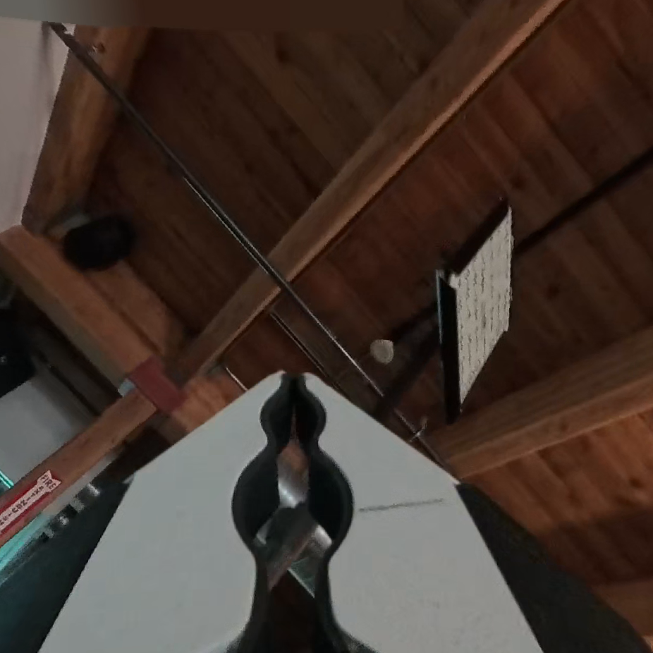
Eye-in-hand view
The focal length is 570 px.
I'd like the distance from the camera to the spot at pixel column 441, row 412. About 3.06 m
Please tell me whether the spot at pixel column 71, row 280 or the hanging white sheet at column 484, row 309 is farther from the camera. The spot at pixel column 71, row 280
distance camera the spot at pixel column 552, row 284 About 2.44 m
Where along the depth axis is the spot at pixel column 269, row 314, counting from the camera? About 3.20 m
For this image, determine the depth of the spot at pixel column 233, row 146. About 2.90 m
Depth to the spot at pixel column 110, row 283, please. About 3.53 m
